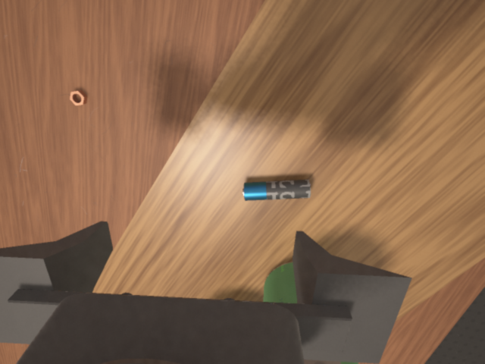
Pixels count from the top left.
The real-world distance between the spot at pixel (193,230) and the nut @ (76,100) is approximately 5.4 inches.
The straight-line distance between the spot at pixel (294,114) and the battery @ (276,189) is 2.2 inches.
Out of the spot at pixel (380,162) and the spot at pixel (193,230), the one further from the camera is the spot at pixel (193,230).
